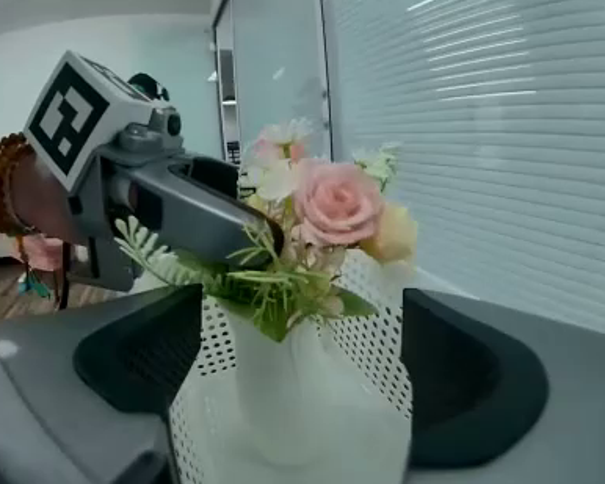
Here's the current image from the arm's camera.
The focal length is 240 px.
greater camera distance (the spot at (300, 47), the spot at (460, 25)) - the spot at (300, 47)
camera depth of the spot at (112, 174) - 109 mm
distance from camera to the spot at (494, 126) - 308 mm
